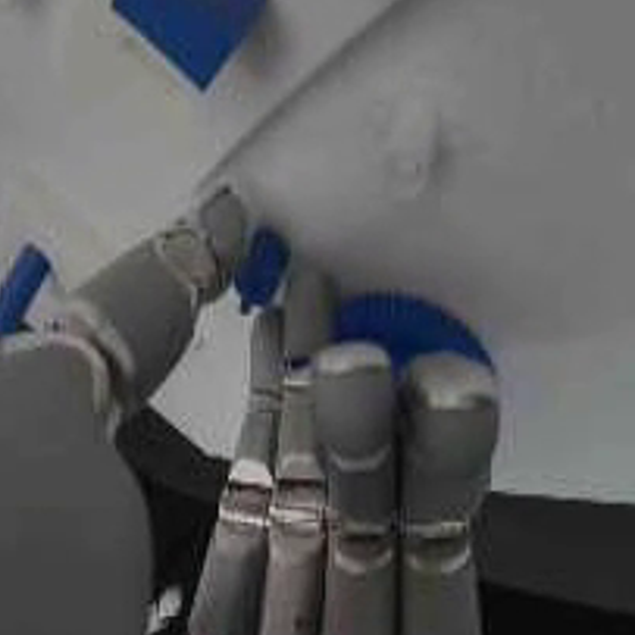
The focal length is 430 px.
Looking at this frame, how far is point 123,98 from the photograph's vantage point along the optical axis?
10.2 centimetres

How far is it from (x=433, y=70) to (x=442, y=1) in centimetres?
1.1

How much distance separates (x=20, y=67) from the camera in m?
0.102

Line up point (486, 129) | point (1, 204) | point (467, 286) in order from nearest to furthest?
1. point (486, 129)
2. point (467, 286)
3. point (1, 204)

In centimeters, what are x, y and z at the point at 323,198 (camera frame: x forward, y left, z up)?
(11.1, -0.2, 2.4)

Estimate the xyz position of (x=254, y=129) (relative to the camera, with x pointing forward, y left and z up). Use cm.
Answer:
(10.2, 1.4, 3.7)

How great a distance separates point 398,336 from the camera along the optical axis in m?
0.118

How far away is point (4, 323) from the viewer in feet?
0.480

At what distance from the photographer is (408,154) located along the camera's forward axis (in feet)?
0.256

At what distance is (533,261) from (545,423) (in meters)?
0.059

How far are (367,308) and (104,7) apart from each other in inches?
3.65

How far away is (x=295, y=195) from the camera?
113 mm

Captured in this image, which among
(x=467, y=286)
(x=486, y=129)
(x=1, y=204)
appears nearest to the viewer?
(x=486, y=129)

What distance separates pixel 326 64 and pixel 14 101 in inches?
4.16

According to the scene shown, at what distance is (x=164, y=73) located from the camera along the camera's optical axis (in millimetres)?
91

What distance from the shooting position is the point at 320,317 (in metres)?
0.120

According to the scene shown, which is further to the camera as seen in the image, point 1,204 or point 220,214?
point 1,204

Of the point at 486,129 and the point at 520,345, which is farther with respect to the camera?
the point at 520,345

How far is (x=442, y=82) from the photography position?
0.081 metres

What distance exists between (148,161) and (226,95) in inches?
1.54

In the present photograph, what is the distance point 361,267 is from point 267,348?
0.113 feet

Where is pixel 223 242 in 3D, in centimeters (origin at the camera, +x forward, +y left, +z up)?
(10.7, 2.3, 1.6)
